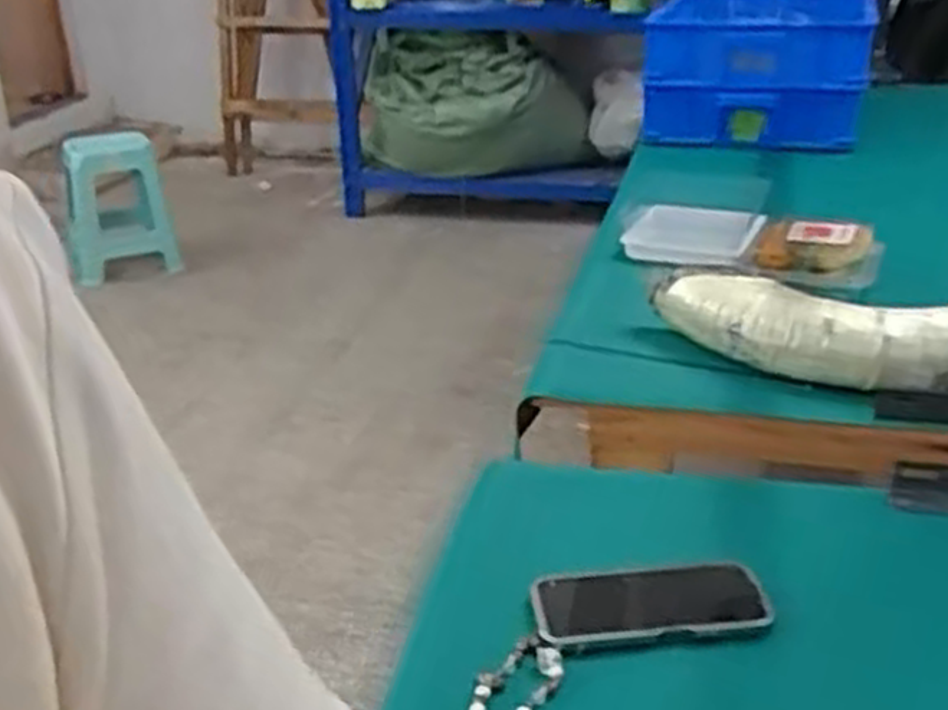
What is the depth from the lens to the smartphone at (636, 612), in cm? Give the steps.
Opposite edges: (532, 616), (768, 598)
Physical size across the view ≈ 17.8 cm
Size in pixels = sqrt((768 - 532)^2 + (616 - 598)^2) = 237 px
Focal length ≈ 1120 px
Depth = focal length * physical size / size in pixels = 1120 * 17.8 / 237 = 84.1 cm
